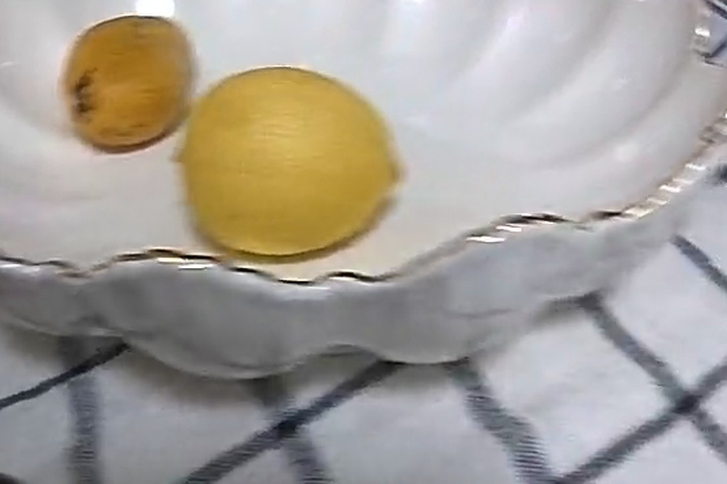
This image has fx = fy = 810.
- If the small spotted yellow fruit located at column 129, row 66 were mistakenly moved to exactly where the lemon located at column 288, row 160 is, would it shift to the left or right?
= right
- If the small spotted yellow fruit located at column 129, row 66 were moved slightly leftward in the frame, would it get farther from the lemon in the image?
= yes
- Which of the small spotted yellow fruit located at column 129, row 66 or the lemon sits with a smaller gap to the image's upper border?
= the small spotted yellow fruit
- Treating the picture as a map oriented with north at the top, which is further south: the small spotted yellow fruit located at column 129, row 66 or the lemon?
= the lemon
